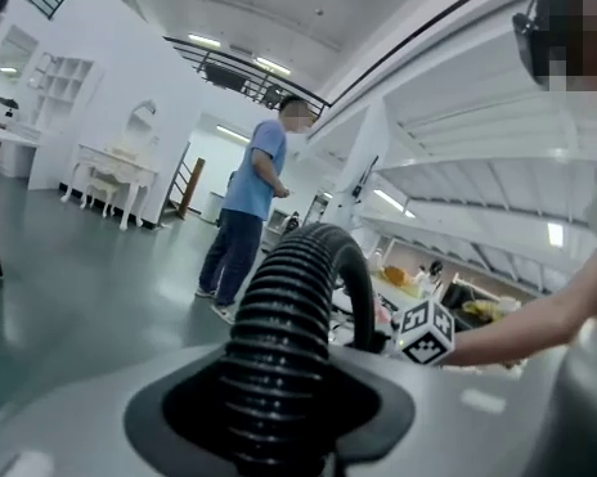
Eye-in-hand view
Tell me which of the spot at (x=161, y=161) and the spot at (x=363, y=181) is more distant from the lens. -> the spot at (x=161, y=161)
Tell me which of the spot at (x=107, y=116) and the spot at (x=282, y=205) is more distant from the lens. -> the spot at (x=282, y=205)
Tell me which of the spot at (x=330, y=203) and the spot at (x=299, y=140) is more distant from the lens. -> the spot at (x=299, y=140)
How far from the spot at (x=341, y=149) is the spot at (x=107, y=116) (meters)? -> 3.80 metres
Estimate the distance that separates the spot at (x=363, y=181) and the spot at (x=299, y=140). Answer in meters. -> 3.03 metres
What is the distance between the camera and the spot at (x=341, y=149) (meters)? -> 3.55 metres
